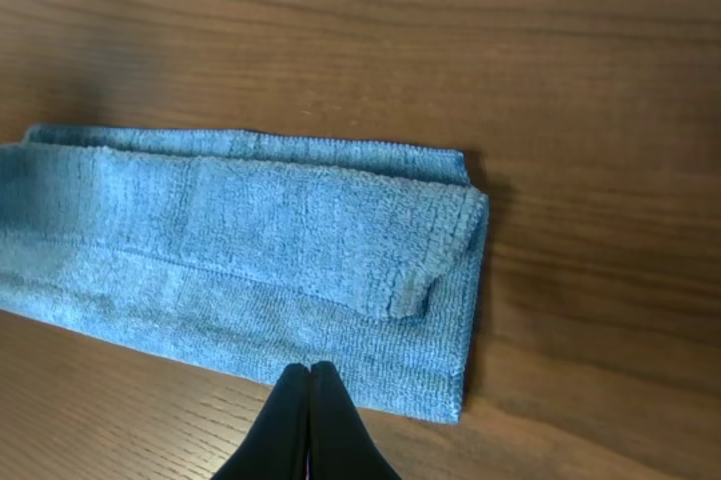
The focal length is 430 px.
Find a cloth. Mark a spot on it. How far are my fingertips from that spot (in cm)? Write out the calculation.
Where the fingertips would meet: pixel (306, 397), depth ~ 9.5 cm
Cloth: pixel (247, 252), depth ~ 20.8 cm
Ahead = object depth - fingertip depth = 20.8 - 9.5 = 11.3 cm
Right of the fingertips ~ -2.8 cm
Down from the fingertips ~ -2.8 cm
Distance = sqrt(ahead**2 + right**2 + down**2) = sqrt(11.3**2 + (-2.8)**2 + (-2.8)**2) = 12.0 cm
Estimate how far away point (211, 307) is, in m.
0.210
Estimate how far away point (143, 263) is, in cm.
23.2
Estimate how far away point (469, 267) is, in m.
0.175
